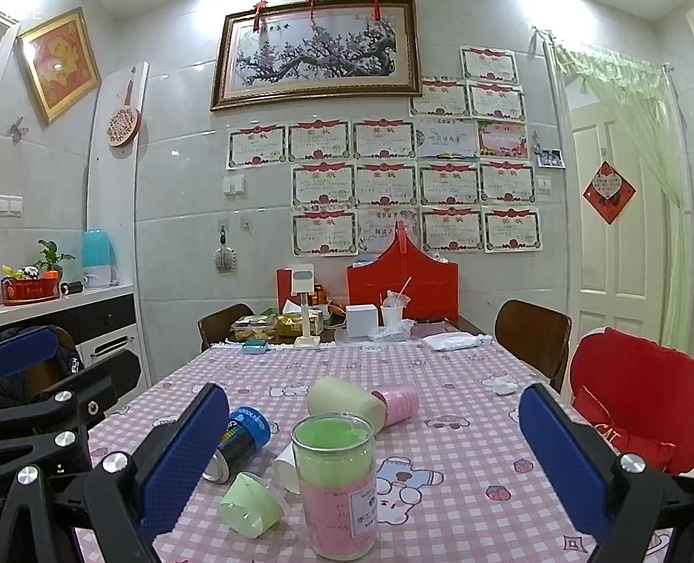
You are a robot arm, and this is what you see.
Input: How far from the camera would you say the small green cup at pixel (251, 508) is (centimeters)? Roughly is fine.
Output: 28 centimetres
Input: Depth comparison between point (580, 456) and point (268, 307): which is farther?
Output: point (268, 307)
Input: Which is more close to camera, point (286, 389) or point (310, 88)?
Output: point (286, 389)
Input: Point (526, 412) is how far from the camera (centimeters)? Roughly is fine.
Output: 10 centimetres
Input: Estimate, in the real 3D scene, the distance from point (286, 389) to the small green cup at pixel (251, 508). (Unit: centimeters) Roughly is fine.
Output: 42 centimetres
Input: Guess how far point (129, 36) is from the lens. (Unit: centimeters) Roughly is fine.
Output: 149 centimetres
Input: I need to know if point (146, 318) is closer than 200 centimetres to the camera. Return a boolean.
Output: true
